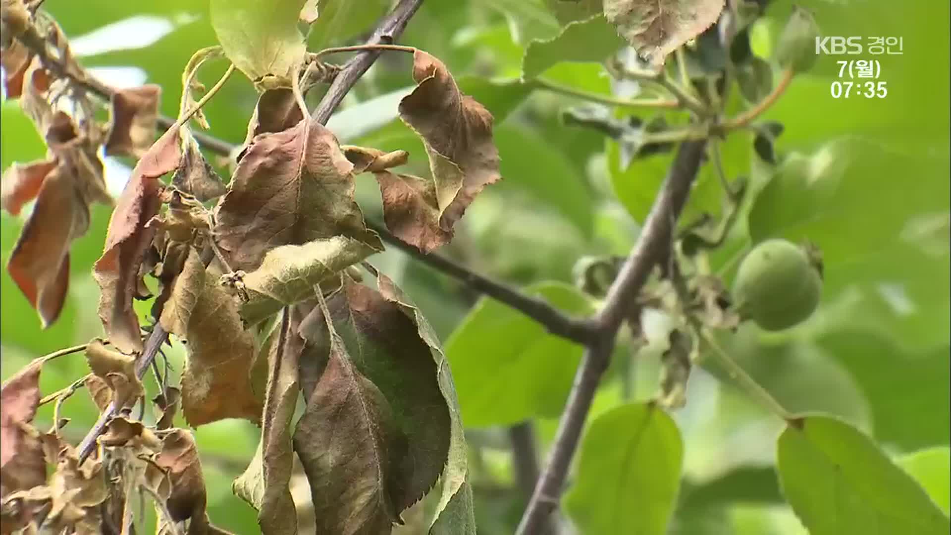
The actual length of the leaf stem at (602, 97) is close to 4.3 centimeters.
The real-world width of the leaf stem at (602, 97) is close to 0.2 centimeters.
The direct distance between the thin twig at (500, 292) and the unripe green fruit at (778, 285) works out to 8.1 centimeters.
The span of the green leaf at (514, 359) from edge to edge is 4.0 centimeters.
